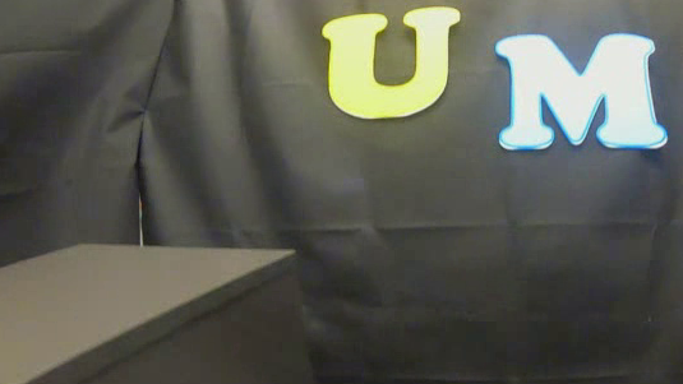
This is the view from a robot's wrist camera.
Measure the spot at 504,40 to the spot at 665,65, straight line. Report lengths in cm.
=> 37.0 cm
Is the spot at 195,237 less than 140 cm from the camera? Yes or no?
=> yes
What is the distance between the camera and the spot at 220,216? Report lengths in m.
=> 1.000 m
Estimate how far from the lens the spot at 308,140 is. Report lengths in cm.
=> 98.3 cm
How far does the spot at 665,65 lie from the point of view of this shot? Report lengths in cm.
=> 68.7 cm
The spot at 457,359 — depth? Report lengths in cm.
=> 83.0 cm
